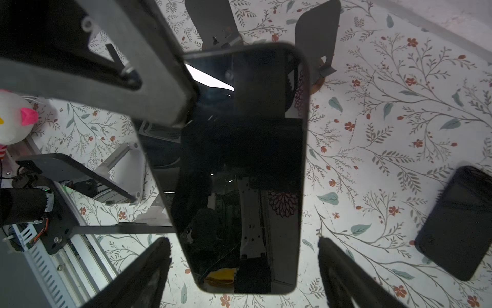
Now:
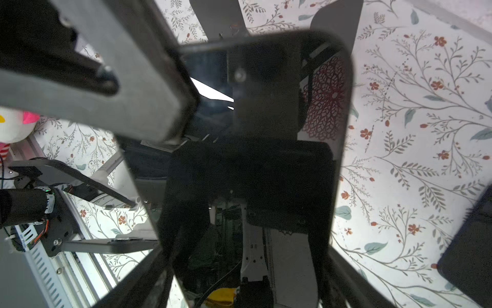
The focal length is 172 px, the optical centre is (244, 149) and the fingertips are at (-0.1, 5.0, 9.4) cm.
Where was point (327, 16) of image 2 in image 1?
[307, 22]
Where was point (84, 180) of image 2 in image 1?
[89, 173]
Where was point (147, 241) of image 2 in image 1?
[150, 226]
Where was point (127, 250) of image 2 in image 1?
[133, 232]
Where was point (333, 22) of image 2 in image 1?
[313, 28]
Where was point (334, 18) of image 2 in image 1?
[314, 24]
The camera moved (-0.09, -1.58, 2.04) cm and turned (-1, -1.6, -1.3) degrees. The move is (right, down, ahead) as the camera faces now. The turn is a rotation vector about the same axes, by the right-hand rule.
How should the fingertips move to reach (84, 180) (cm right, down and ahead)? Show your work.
Match in image 1: (89, 173)
Lens distortion: small
Corrected for the turn = (89, 173) rotated by (1, 1.6, 1.3) degrees = (97, 166)
Parallax in y = 166 - 180 = -14 px
Pixels from centre = 166 - 149 = 17 px
Depth = (focal length × move down - pixels from centre × move ahead) / parallax = (172 × (-1.58) - 17 × 2.04) / (-14) = (-271.76 - 34.68) / (-14) = -306.44 / (-14) = 21.9 cm
Right of the camera ≈ -20.4 cm
Down from the camera ≈ 3.7 cm
Offset = (right, down, depth) - fingertips = (-20.4, 3.7, 21.9) - (-0.1, 5.0, 9.4) = (-20.3, -1.3, 12.5) cm
Would closing now pinch that exact spot? no
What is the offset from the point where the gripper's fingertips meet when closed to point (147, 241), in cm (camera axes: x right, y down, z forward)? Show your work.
Match in image 1: (150, 226)
Lens distortion: small
Corrected for the turn = (150, 226) rotated by (1, 1.6, 1.3) degrees = (155, 219)
Parallax in y = 219 - 241 = -22 px
Pixels from centre = 219 - 149 = 70 px
Depth = (focal length × move down - pixels from centre × move ahead) / parallax = (172 × (-1.58) - 70 × 2.04) / (-22) = (-271.76 - 142.8) / (-22) = -414.56 / (-22) = 18.8 cm
Right of the camera ≈ -10.6 cm
Down from the camera ≈ 9.5 cm
Offset = (right, down, depth) - fingertips = (-10.6, 9.5, 18.8) - (-0.1, 5.0, 9.4) = (-10.5, 4.5, 9.4) cm
Would closing now pinch that exact spot? no
